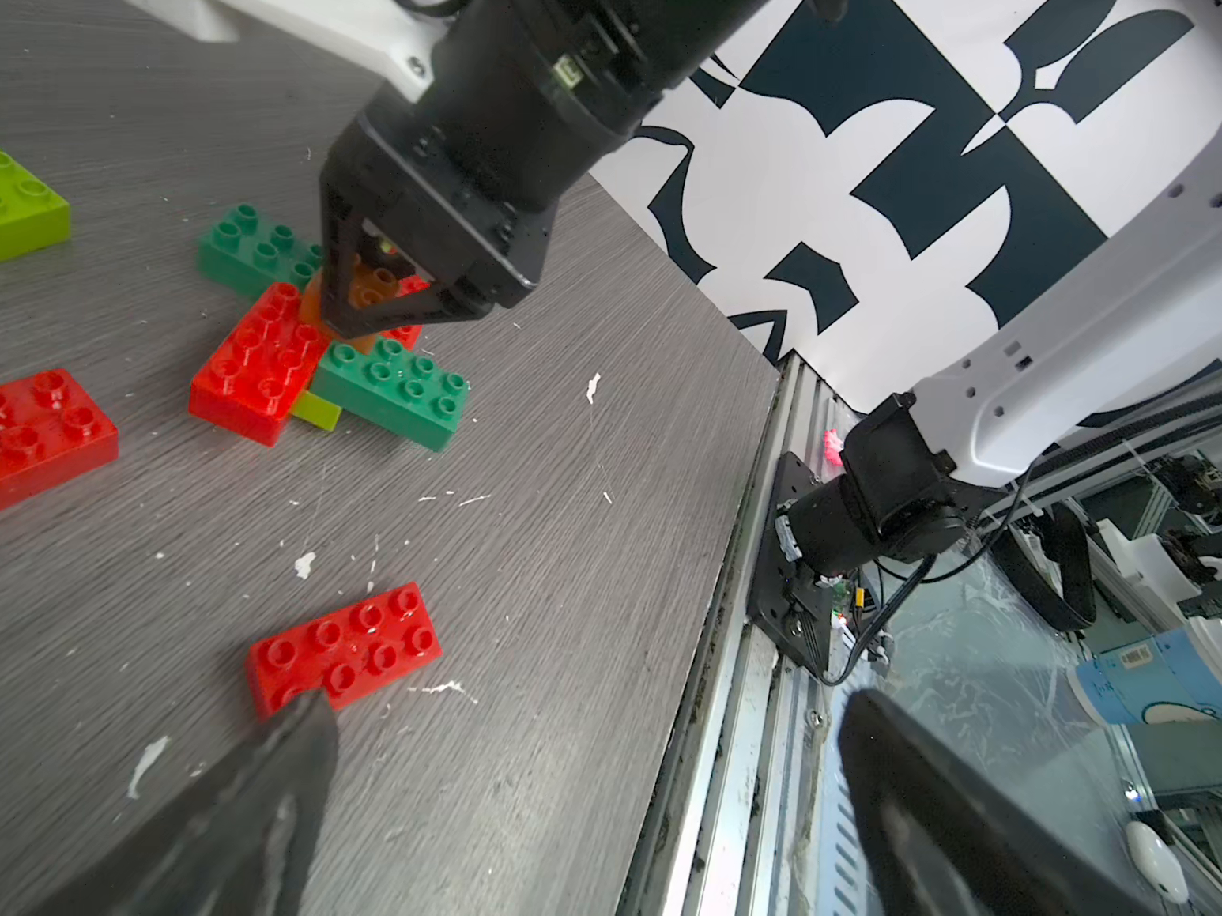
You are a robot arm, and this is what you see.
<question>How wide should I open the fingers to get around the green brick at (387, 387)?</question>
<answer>roughly 1.4 inches</answer>
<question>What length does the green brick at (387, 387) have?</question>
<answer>roughly 2.6 inches</answer>
